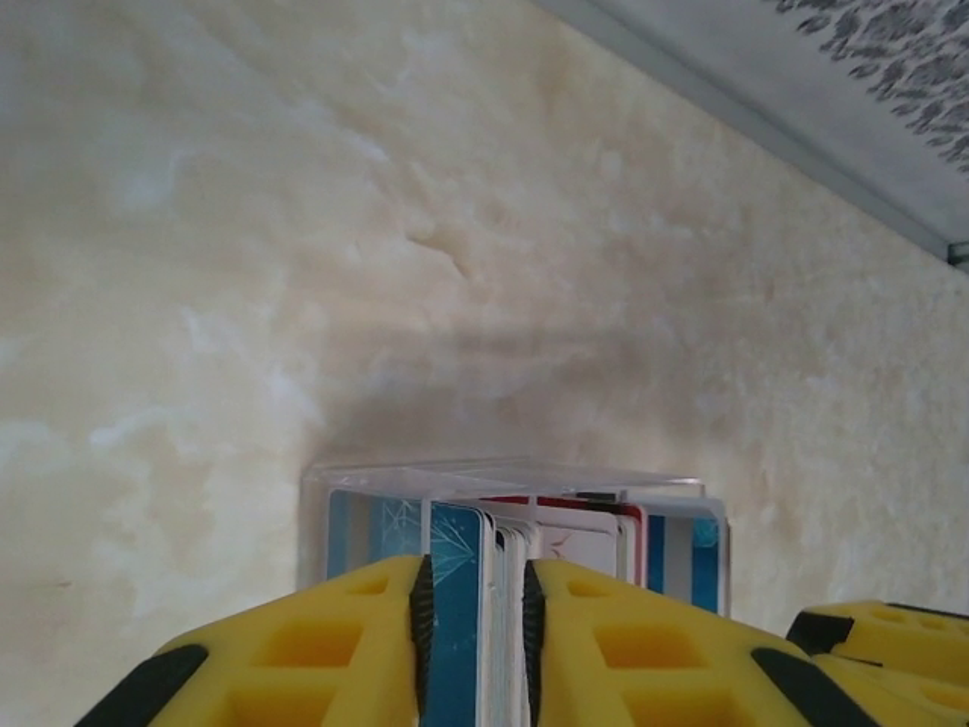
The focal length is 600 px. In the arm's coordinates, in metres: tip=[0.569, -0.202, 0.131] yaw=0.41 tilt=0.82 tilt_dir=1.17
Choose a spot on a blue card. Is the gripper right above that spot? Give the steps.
Blue card: pixel (371, 529)
Going straight down, the gripper lands at: (260, 502)
Offset right in the image ≈ 0.024 m
Offset up in the image ≈ -0.006 m
Image right, in the arm's axes = (cos(yaw), sin(yaw)) = (cos(0.41), sin(0.41)) = (0.917, 0.399)
Image up, in the arm's axes = (-sin(yaw), cos(yaw)) = (-0.399, 0.917)
Move = offset right × image right + offset up × image up = 0.024 × (0.917, 0.399) + (-0.006) × (-0.399, 0.917) = (0.024, 0.004) m
Goal = tip + move = (0.569, -0.202) + (0.024, 0.004) = (0.593, -0.198) m
Distance to move = √(0.024² + 0.004²) = 0.024 m
Lined up (within 0.02 m)? 0.024 ≥ 0.02, so no
